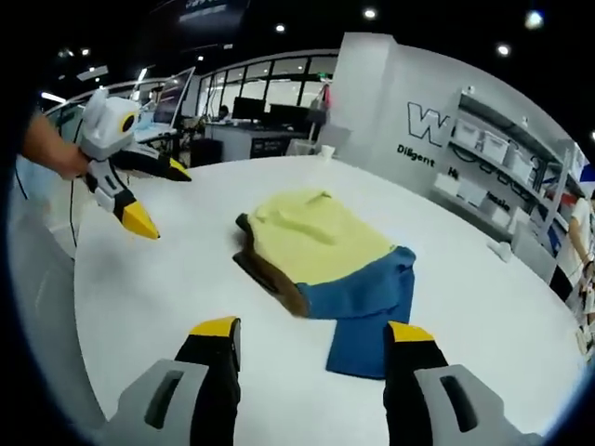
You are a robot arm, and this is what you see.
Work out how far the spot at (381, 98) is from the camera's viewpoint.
77.7 inches
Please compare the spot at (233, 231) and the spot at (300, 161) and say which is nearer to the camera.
the spot at (233, 231)
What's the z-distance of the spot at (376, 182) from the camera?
33.5 inches
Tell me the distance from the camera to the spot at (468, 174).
70.0 inches
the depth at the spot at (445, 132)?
70.1 inches
